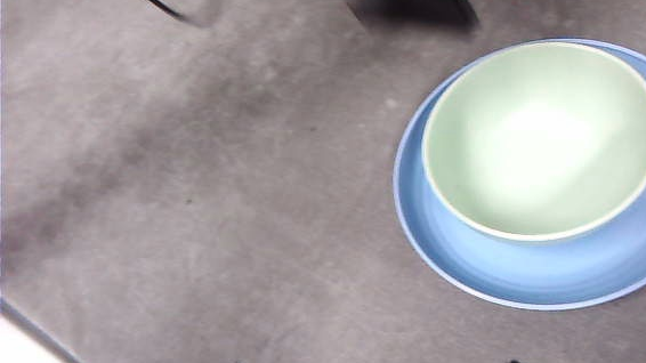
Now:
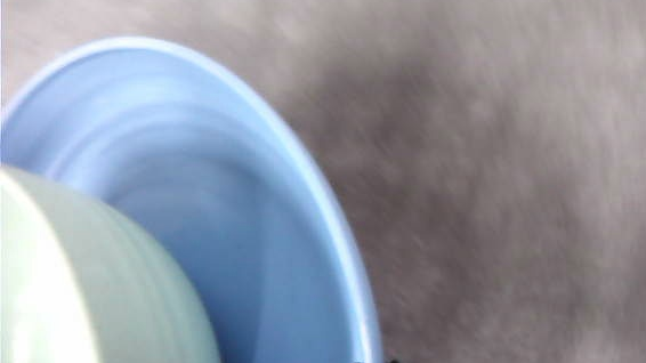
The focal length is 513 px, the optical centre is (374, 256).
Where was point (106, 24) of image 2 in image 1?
out of view
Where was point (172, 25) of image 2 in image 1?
out of view
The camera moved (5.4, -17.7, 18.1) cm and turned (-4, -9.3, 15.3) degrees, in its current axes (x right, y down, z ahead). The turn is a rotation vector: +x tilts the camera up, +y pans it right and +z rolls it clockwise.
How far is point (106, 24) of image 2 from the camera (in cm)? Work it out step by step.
Match in image 1: out of view, so can't triangulate
Estimated depth ≈ 37.8 cm
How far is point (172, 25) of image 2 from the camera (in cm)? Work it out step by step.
Match in image 1: out of view, so can't triangulate
Estimated depth ≈ 33.4 cm
